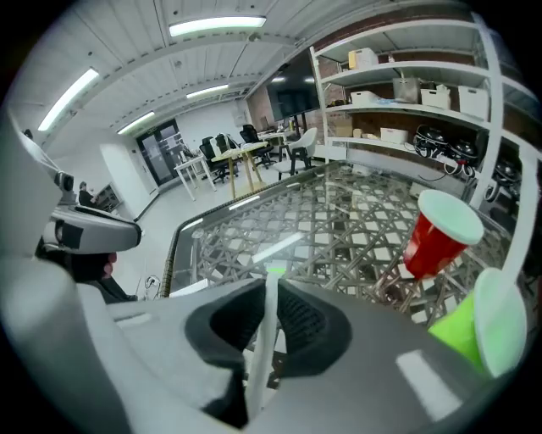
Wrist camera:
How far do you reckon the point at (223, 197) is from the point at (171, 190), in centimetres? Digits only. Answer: 349.9
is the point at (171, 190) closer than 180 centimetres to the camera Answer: No.
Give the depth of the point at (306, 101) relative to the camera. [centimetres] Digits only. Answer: 127.6
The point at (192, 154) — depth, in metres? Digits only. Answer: 2.845
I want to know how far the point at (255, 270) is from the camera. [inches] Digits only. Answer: 6.9
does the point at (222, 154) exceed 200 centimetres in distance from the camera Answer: No.
